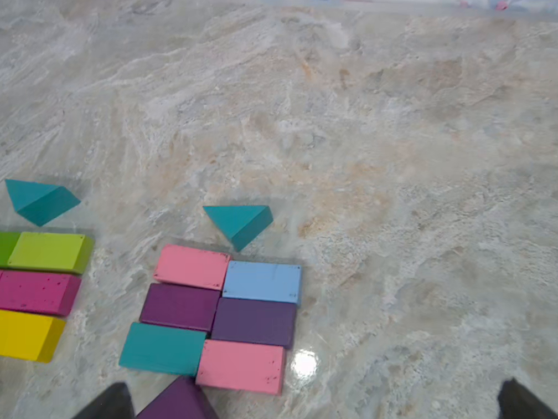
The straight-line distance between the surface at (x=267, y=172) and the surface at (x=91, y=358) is 20.2 centimetres.
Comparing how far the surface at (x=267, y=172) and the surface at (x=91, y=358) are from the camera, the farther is the surface at (x=267, y=172).
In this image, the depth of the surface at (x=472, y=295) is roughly 29.0 centimetres.
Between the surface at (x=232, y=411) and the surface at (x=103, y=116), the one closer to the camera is the surface at (x=232, y=411).
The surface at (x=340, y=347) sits 29.2 centimetres from the camera.
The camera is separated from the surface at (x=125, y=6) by 50.4 centimetres.
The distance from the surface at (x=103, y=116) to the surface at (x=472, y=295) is 40.4 centimetres.
